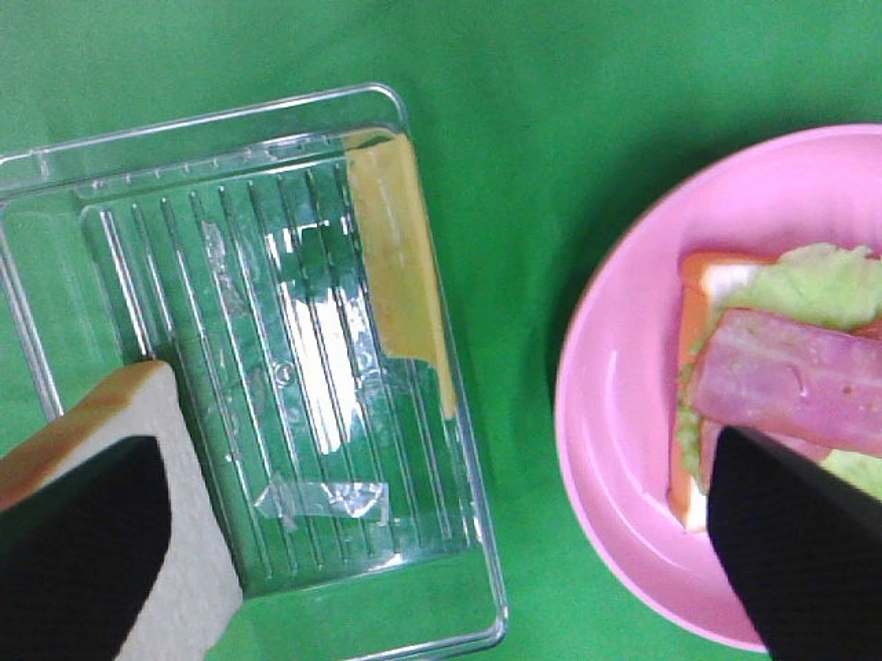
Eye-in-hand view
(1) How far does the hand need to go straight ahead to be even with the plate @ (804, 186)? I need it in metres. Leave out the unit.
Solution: 0.154
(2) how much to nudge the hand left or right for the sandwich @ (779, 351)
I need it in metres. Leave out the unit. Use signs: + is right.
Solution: 0.125
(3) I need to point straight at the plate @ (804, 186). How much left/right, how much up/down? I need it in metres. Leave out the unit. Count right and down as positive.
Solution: [0.140, -0.021]
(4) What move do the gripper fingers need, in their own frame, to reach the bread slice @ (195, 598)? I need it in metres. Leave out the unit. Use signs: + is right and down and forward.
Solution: [-0.085, 0.114, 0.090]
